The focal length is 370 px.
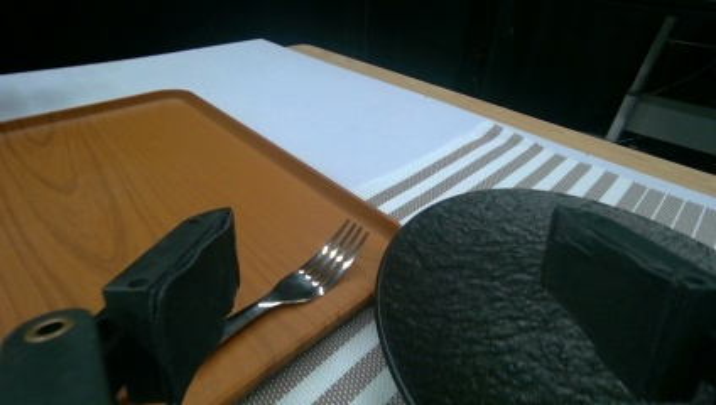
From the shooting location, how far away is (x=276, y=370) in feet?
0.550

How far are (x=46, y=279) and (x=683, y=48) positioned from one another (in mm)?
1822

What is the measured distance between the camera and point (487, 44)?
164.5 centimetres

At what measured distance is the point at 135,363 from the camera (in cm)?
6.3

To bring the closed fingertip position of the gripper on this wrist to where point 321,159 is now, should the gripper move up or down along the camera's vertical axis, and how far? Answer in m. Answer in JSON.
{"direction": "up", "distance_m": 0.048}

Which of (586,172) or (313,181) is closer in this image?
(313,181)

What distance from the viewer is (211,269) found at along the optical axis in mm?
77

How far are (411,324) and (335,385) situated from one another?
0.044m

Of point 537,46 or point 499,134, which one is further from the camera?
point 537,46

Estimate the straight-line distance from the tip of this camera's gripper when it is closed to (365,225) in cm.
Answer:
14.4

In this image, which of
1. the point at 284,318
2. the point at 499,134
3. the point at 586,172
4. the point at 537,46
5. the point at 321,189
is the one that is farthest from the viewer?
the point at 537,46

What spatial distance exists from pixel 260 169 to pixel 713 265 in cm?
30.6

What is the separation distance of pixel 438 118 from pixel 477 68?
146.0 centimetres

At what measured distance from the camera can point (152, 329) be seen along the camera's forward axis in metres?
0.061

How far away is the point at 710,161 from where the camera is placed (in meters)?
1.257

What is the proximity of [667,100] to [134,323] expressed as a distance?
175.2 centimetres

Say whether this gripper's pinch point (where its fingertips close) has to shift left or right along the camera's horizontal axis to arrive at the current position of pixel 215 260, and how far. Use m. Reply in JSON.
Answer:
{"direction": "left", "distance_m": 0.039}

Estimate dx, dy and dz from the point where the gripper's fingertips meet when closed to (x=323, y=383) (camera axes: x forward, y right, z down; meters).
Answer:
(0.054, -0.024, 0.074)

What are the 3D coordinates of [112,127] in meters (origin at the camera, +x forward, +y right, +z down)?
(0.365, -0.245, -0.077)

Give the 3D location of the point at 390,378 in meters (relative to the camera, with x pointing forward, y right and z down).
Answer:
(0.170, 0.016, 0.082)

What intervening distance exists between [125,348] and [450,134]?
14.33 inches

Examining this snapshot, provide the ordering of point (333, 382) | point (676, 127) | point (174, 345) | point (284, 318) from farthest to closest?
point (676, 127) → point (284, 318) → point (333, 382) → point (174, 345)

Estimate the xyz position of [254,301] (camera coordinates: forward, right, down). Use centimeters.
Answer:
(20.1, -5.6, 5.4)

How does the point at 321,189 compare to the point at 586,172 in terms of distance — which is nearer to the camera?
the point at 321,189

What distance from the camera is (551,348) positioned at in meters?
0.177

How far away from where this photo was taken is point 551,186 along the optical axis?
30.8cm

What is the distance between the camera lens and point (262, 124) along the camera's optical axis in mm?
387
